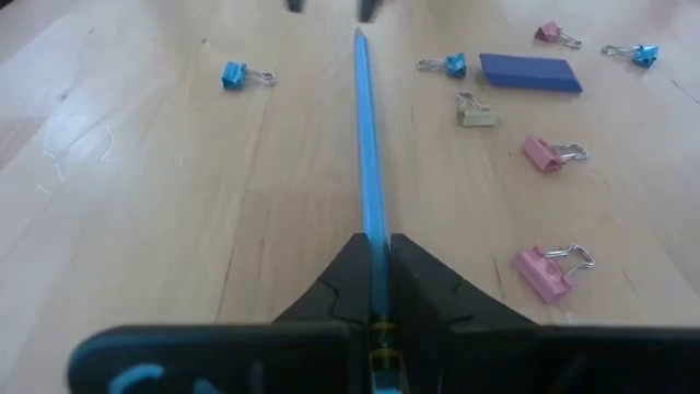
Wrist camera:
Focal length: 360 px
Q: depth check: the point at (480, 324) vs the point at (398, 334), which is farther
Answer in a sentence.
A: I think the point at (398, 334).
